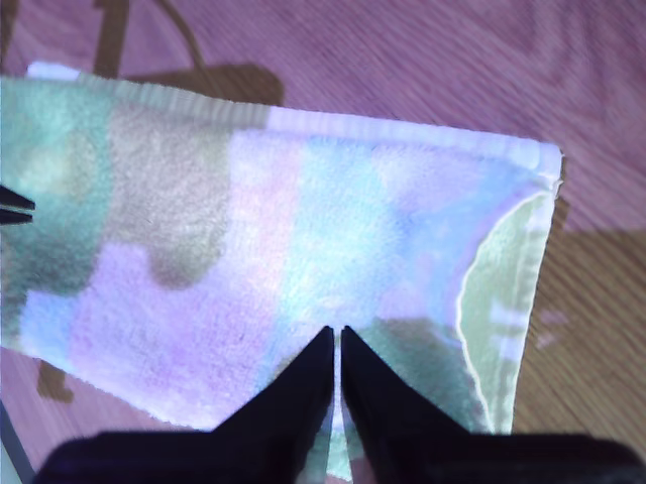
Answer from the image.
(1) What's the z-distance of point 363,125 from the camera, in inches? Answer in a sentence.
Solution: Point 363,125 appears at a camera distance of 6.8 inches.
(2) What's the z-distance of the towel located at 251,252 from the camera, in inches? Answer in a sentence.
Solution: The towel located at 251,252 appears at a camera distance of 6.7 inches.
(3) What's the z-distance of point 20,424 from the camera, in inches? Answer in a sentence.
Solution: Point 20,424 appears at a camera distance of 8.2 inches.
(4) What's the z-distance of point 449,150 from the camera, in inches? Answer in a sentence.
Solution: Point 449,150 appears at a camera distance of 6.3 inches.
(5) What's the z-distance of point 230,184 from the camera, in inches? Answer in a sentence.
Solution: Point 230,184 appears at a camera distance of 6.7 inches.
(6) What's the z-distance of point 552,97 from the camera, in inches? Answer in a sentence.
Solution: Point 552,97 appears at a camera distance of 6.2 inches.
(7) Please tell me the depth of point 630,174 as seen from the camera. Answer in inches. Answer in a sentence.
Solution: The camera sees point 630,174 at a depth of 5.9 inches.
